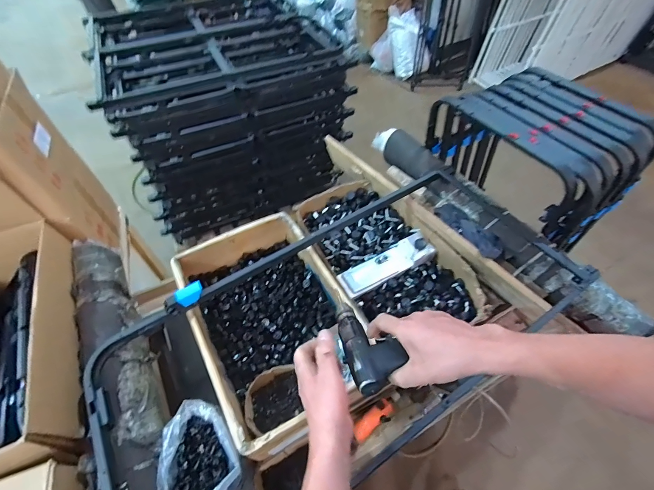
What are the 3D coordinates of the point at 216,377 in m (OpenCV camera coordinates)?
(-0.232, 0.280, 0.668)

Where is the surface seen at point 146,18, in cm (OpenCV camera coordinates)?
(-120.3, -151.6, 212.3)

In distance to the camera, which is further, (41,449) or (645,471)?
(645,471)

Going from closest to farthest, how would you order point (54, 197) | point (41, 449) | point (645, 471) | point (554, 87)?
point (41, 449) → point (54, 197) → point (554, 87) → point (645, 471)

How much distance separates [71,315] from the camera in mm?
746

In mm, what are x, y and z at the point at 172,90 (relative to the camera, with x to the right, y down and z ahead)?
(-615, -616, 1271)

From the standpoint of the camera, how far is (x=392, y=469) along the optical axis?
128.7 centimetres

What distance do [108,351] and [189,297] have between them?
19.5 centimetres

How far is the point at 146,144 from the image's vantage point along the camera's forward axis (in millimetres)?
1319

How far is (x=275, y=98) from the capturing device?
1.71 m

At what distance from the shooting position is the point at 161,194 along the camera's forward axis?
1498mm

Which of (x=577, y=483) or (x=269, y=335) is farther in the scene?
(x=577, y=483)

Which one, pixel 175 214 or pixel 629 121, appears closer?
pixel 629 121

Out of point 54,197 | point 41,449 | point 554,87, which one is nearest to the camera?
point 41,449

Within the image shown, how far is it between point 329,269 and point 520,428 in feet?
3.63

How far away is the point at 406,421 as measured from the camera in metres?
0.80

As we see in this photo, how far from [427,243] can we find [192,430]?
2.436 ft

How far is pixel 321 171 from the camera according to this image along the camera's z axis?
216.4 centimetres

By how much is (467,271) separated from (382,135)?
2.046 ft

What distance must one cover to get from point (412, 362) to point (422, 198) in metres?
0.69

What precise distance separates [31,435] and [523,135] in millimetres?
1193

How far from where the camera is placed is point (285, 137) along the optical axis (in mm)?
1929

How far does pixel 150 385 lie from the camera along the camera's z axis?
0.68m
